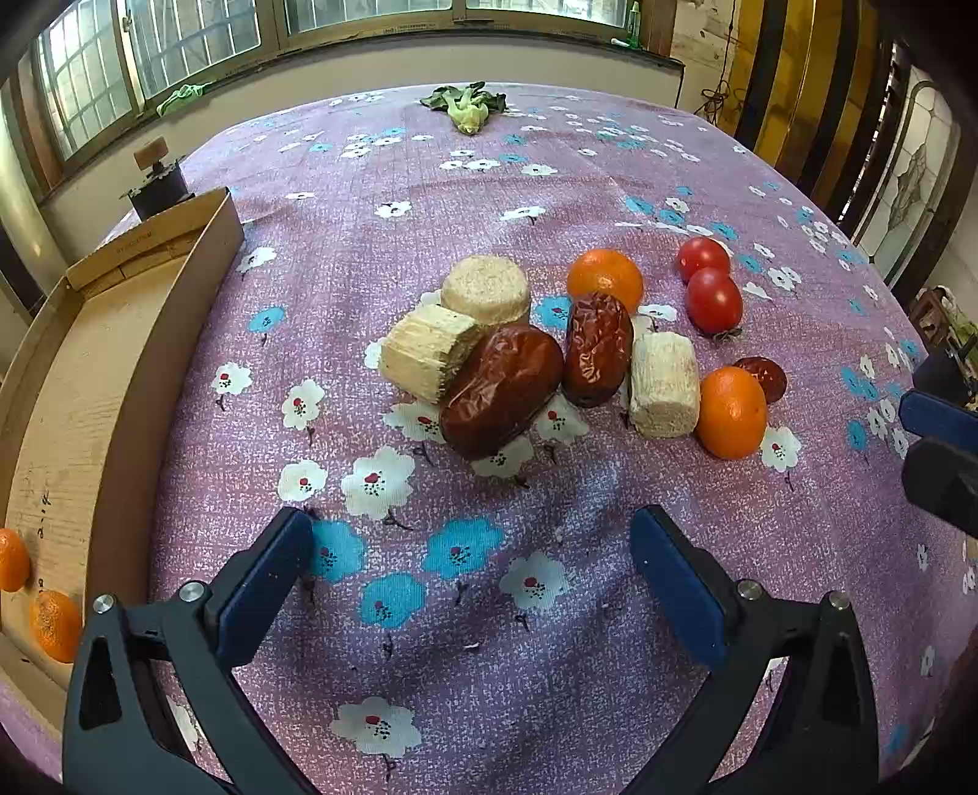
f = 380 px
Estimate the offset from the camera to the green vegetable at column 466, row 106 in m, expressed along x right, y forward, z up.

(-0.004, 0.302, 0.305)

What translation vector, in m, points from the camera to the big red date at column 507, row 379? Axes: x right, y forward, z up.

(0.011, 0.112, 0.006)

